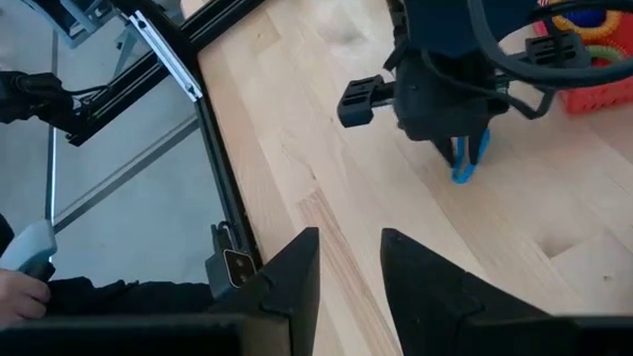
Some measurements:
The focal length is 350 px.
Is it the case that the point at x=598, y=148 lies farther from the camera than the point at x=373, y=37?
No.

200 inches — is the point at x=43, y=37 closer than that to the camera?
Yes.

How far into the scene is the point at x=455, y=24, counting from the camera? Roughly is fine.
Roughly 7 inches.

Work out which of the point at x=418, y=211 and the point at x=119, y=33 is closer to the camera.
The point at x=418, y=211.

